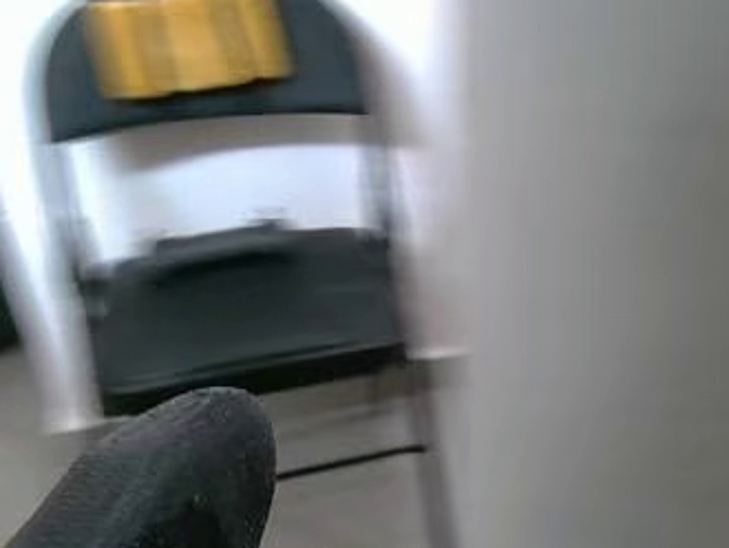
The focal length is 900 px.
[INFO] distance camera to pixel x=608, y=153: 4.4 cm
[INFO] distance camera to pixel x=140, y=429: 8.4 cm
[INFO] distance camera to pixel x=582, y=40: 4.3 cm
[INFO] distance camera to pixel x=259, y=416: 9.8 cm
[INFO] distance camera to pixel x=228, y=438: 8.8 cm
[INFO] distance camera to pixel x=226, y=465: 8.4 cm
